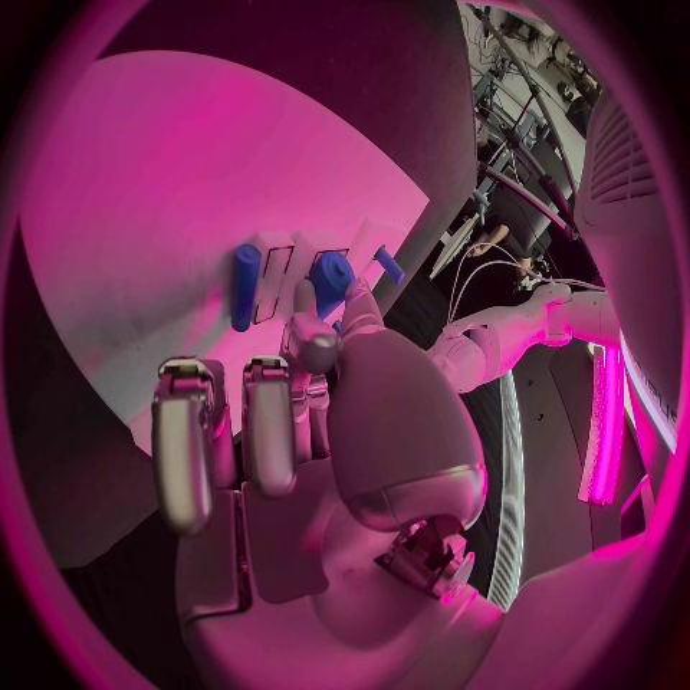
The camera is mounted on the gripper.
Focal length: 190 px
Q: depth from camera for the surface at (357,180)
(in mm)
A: 120
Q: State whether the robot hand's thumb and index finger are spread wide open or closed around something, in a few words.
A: Closed around a blue object.
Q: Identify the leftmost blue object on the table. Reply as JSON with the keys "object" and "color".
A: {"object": "cylinder", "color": "blue"}
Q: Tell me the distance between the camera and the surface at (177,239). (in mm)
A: 62
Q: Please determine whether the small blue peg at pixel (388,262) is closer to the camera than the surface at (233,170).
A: no
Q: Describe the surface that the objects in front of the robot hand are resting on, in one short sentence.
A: They are on a smooth, light-coloured tabletop lit with pink light.
